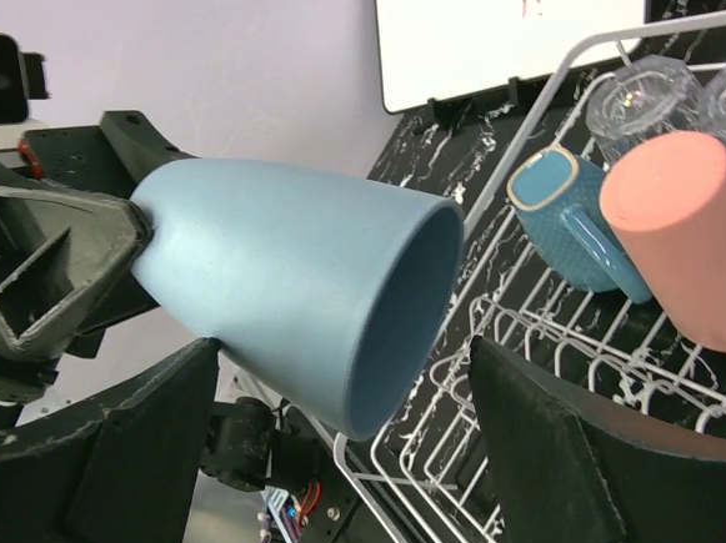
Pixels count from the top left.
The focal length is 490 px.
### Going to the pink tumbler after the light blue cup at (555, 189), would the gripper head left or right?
right

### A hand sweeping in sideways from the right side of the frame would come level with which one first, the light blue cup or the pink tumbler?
the pink tumbler

